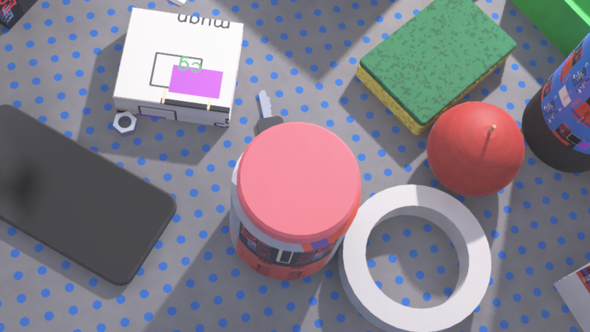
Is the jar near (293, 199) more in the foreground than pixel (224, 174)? yes
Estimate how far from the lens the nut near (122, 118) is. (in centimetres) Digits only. 58.7
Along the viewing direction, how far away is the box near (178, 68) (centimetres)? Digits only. 58.0
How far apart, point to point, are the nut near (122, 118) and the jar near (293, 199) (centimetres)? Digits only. 18.7
